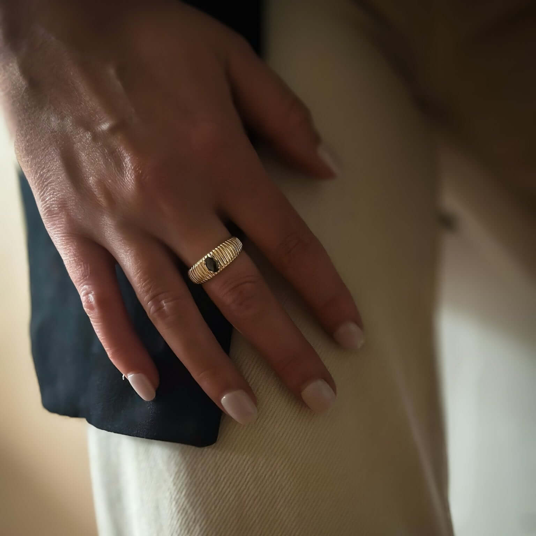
Prompt: Compared with pixel (x=503, y=274), is the ribbed gold ring at (x=215, y=260) closer to the camera? (yes/no)
Response: Yes.

Prompt: how far pixel (x=326, y=56) from the ribbed gold ring at (x=215, y=260)
Round it. Say it as you would aloud.
Response: Ten centimetres.

Prompt: distance camera pixel (x=74, y=10)
Round it. Say it as you would aloud.
Response: Twenty-four centimetres.

Prompt: Determine the distance from pixel (x=503, y=274) to pixel (x=131, y=169). Round it. Say it as you would aloud.
Response: Eighteen centimetres.

